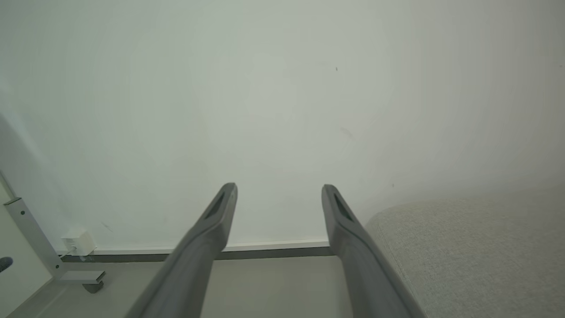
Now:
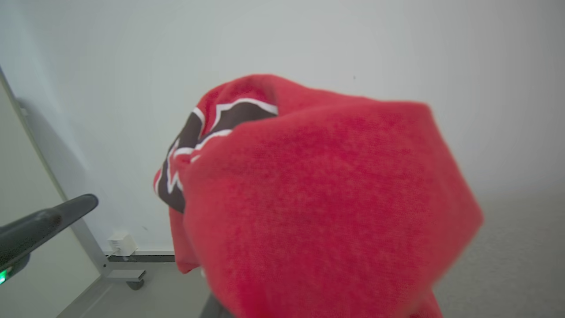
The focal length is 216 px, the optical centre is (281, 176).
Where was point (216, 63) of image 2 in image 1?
[190, 45]
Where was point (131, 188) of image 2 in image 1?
[89, 180]
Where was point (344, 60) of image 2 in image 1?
[327, 51]
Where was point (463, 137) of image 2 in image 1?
[438, 136]
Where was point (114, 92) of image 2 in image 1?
[72, 71]
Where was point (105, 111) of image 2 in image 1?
[60, 91]
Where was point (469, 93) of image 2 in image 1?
[446, 93]
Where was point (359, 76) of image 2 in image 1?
[342, 69]
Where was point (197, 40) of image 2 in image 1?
[170, 18]
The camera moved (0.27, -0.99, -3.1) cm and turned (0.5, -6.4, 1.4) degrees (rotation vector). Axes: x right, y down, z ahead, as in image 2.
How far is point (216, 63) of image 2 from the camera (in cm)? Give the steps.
In image 1: (190, 45)
Lens distortion: small
Without the rotation = (190, 45) rotated by (-0.5, 6.4, -1.4) degrees = (215, 55)
Parallax in y = 55 - 63 = -8 px, too small to triangulate
Depth by eye ≈ 60.0 cm
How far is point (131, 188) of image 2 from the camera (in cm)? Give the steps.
In image 1: (89, 180)
Lens distortion: small
Without the rotation = (89, 180) rotated by (-0.5, 6.4, -1.4) degrees = (129, 185)
Parallax in y = 185 - 188 = -3 px, too small to triangulate
Depth by eye ≈ 83.7 cm
